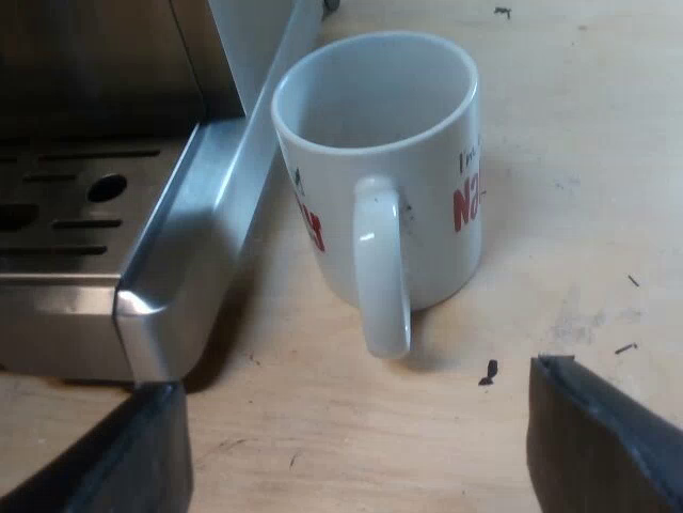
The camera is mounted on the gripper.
Moving the slotted drip tray at 79,198 over to the white mug requires a horizontal shift in the frame to the right.
In image terms, the vertical direction the slotted drip tray at 79,198 must move to reach the white mug is up.
